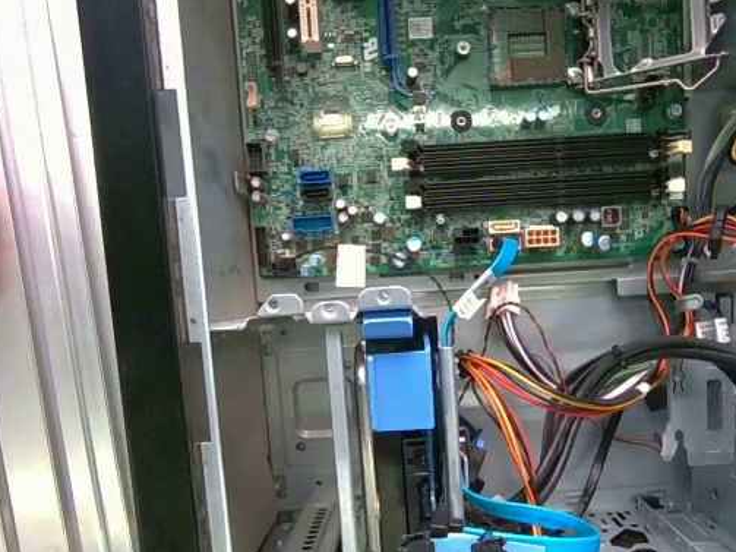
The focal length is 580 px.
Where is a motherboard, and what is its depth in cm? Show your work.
Pixel: (423, 128)
Endpoints: (245, 137), (686, 125)
Span in pixels = √((686 − 245)² + (137 − 125)²) = 441 px
Physical span ≈ 25.0 cm
Depth = focal length × physical span / span in pixels = 580 × 25.0 / 441 = 32.9 cm
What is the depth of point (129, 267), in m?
0.173
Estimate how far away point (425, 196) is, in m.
0.323
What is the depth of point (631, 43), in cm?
32.0
